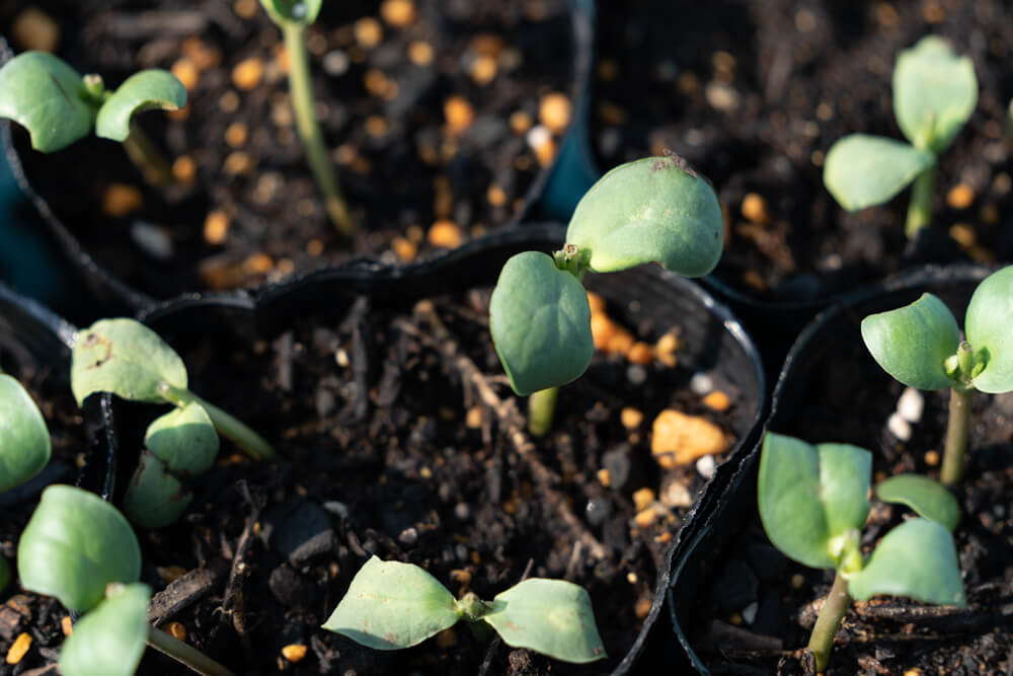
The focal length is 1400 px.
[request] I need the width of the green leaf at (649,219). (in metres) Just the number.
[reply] 0.014
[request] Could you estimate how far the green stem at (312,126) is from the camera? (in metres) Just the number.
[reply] 0.241
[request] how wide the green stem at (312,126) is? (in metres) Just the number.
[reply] 0.003
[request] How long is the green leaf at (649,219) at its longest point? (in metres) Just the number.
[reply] 0.020
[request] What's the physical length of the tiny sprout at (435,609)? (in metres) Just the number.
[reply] 0.033
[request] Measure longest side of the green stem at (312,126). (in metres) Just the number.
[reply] 0.037
